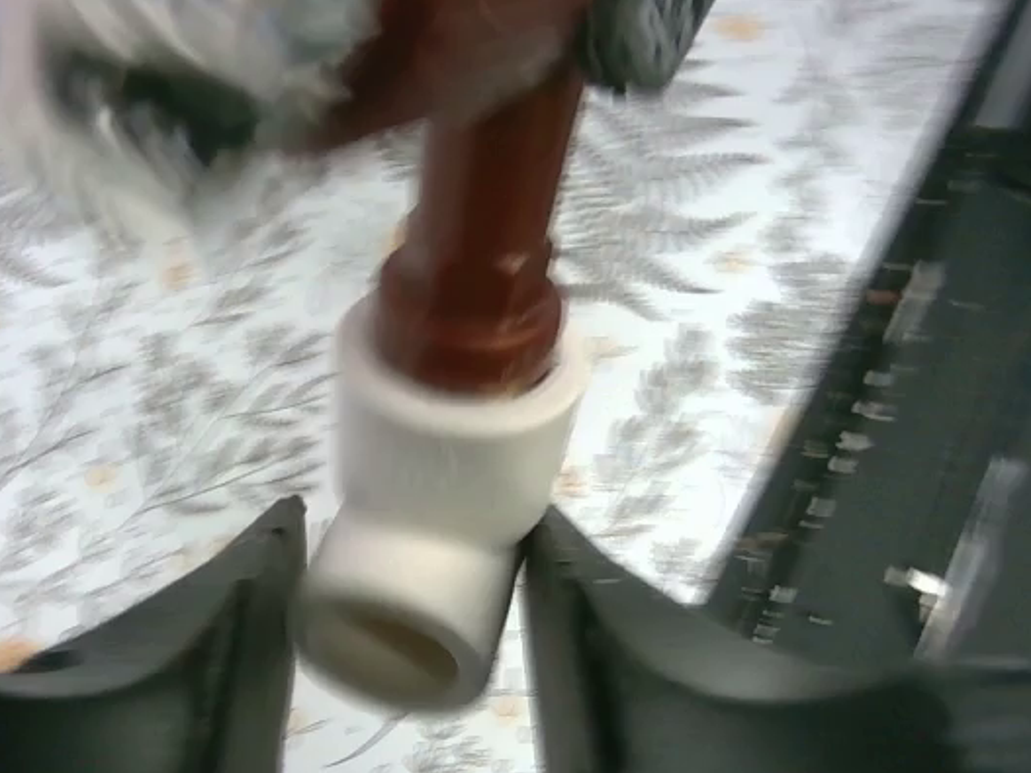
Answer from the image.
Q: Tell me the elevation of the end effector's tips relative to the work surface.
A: Approximately 183 millimetres.
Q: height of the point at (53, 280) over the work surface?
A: Approximately 0 millimetres.
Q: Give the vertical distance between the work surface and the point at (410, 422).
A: Approximately 231 millimetres.
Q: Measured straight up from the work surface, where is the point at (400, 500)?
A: Approximately 218 millimetres.
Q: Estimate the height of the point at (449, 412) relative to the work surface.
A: Approximately 232 millimetres.
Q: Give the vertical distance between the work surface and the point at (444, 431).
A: Approximately 231 millimetres.
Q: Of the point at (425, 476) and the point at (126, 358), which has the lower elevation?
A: The point at (126, 358).
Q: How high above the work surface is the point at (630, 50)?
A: Approximately 271 millimetres.
